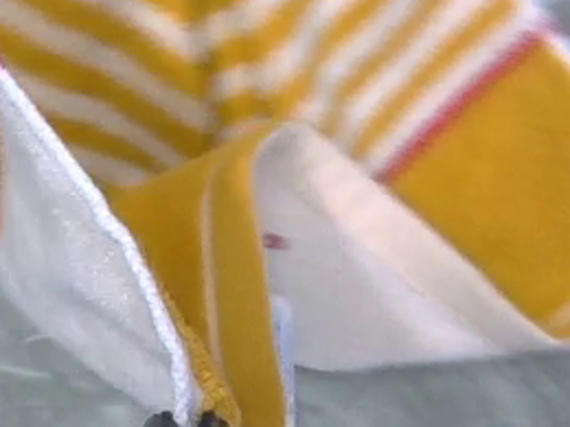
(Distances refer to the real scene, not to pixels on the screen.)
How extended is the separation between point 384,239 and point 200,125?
0.07 metres

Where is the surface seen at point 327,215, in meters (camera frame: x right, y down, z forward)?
(0.013, 0.001, 0.273)

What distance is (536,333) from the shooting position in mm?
288

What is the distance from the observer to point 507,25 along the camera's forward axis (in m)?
0.29

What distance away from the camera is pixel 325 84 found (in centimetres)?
27.3

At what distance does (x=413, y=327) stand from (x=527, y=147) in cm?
6.9

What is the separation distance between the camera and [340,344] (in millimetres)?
285

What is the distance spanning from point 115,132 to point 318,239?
0.235ft

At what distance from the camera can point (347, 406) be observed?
29.9 centimetres

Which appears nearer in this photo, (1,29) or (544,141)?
(1,29)

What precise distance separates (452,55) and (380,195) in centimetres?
5.0

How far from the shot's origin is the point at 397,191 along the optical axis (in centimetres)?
28.4

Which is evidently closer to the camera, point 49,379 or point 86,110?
point 86,110

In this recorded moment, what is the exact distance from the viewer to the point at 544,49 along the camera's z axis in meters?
0.29

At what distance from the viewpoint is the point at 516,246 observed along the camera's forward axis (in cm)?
29.1

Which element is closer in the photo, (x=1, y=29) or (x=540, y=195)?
(x=1, y=29)

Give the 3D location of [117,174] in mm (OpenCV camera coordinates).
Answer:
(-52, -12, 268)

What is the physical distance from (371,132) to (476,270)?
5.7 centimetres

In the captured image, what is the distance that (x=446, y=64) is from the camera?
28.4 cm

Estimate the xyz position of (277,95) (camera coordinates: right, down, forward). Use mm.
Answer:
(-3, -36, 272)

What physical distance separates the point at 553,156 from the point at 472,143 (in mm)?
27
